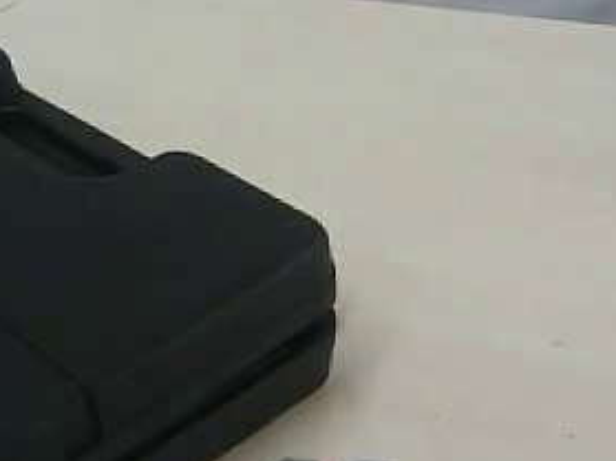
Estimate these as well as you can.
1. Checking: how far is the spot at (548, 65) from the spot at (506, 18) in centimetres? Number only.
7
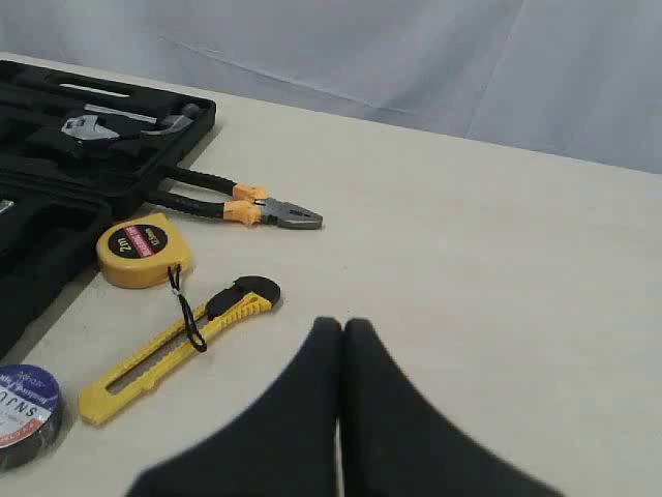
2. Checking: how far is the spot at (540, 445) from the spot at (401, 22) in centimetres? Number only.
79
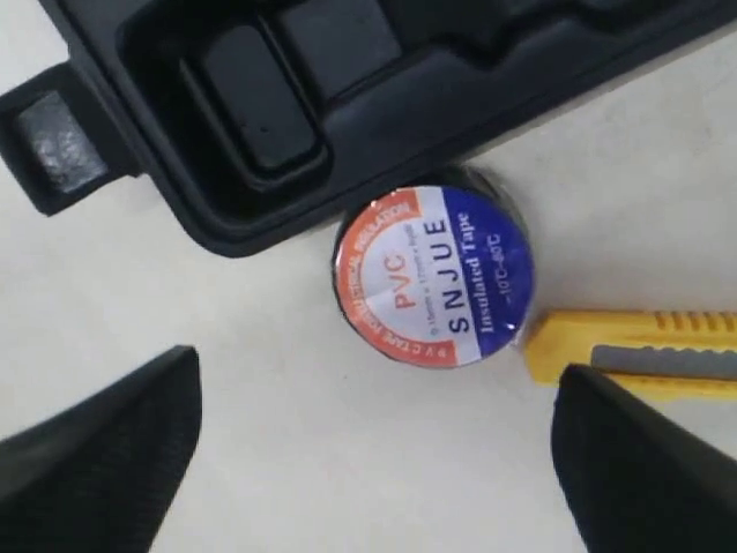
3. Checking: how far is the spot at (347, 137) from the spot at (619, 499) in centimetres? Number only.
9
